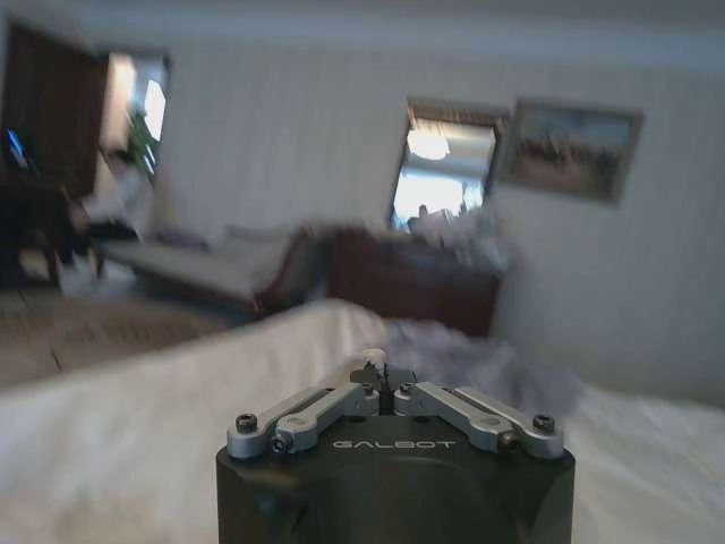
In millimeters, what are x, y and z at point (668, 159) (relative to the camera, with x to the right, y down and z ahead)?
(1927, -722, 2715)

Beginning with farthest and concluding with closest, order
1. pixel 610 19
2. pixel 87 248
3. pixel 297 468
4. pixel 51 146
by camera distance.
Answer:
pixel 51 146, pixel 87 248, pixel 610 19, pixel 297 468

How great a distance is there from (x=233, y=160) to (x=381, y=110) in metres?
1.31

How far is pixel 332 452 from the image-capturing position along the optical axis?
11.7 cm

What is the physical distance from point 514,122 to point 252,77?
212.1cm

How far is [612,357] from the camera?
2.86 meters

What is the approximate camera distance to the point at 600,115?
2816mm

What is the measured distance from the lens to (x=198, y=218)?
3.86 m

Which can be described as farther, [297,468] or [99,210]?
[99,210]

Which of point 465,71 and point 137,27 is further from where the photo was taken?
point 137,27

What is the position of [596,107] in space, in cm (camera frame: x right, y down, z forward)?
(153.7, -108.6, 282.6)

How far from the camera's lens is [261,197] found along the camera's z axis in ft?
11.99

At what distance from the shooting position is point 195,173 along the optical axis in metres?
3.85

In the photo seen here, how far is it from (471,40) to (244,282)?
7.477 ft

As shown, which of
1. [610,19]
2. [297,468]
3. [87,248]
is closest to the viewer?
[297,468]

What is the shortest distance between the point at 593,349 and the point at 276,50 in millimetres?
3244

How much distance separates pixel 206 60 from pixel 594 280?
3.51m

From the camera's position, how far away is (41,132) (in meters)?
3.84

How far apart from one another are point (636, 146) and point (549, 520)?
3.28 meters

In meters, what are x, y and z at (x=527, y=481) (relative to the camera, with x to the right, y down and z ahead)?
(0.041, 0.049, 0.106)

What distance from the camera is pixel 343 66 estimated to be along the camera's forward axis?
337.3cm

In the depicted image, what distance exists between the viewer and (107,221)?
323.9cm
